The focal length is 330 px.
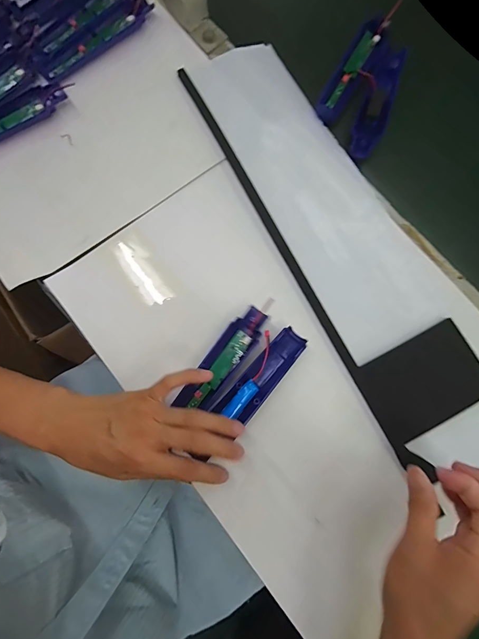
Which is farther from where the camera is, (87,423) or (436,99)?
(436,99)

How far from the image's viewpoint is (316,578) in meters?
0.33

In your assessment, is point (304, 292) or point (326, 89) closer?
point (304, 292)

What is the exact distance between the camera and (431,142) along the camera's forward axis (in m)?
0.48

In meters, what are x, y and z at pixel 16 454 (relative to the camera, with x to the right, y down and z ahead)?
(-0.253, 0.153, 0.374)

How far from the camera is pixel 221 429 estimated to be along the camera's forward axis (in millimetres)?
305

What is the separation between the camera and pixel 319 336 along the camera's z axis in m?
0.37

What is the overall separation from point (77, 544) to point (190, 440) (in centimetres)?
18.5

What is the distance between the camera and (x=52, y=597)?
0.27 metres

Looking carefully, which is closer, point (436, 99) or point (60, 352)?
point (436, 99)

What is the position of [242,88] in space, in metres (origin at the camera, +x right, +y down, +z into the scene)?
(0.004, -0.312, 0.439)

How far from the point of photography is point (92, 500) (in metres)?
0.39

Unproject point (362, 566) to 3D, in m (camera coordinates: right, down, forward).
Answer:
(0.119, 0.240, 0.325)

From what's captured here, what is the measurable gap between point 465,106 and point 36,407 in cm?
63.3

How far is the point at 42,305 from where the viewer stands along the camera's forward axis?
2.141ft

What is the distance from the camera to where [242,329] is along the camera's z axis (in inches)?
14.16

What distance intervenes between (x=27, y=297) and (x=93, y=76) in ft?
1.37

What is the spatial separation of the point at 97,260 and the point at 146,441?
0.22m

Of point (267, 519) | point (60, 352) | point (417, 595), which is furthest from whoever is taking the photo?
point (60, 352)

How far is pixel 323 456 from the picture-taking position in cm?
35.4

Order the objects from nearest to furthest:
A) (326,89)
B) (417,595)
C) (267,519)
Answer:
(417,595)
(267,519)
(326,89)

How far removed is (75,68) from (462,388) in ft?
2.02

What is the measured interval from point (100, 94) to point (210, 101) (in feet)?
0.47
